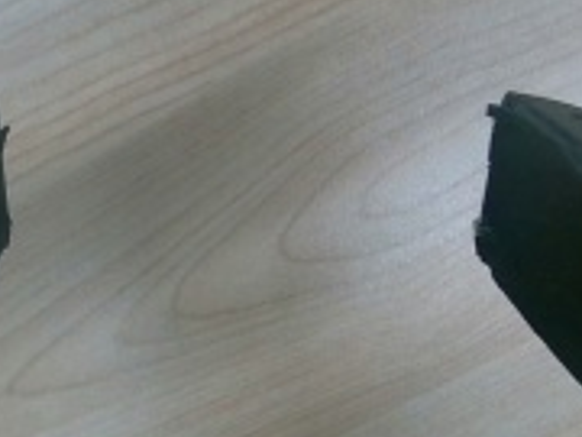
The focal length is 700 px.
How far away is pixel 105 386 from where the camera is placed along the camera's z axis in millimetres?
174

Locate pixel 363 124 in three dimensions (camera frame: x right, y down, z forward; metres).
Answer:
(0.017, -0.023, 0.170)

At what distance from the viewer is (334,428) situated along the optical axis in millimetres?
180

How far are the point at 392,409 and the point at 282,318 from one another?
35 mm

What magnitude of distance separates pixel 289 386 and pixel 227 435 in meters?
0.020

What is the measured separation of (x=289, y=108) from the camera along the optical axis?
0.550ft

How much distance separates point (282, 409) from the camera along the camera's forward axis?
0.586ft

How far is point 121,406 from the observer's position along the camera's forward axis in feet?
0.575

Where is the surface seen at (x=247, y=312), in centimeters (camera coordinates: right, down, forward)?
(-1.1, 2.3, 17.4)

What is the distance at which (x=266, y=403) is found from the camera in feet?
0.584

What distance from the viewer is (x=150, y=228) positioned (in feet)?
0.555

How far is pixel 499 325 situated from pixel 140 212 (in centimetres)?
9.1

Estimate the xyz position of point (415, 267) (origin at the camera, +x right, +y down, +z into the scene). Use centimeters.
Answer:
(2.9, 1.1, 17.6)

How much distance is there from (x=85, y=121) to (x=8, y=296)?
4.8 centimetres

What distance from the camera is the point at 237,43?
0.164 metres

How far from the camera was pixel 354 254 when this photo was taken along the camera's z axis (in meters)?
0.174

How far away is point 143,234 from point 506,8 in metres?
0.101

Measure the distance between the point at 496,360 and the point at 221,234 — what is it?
0.240 ft
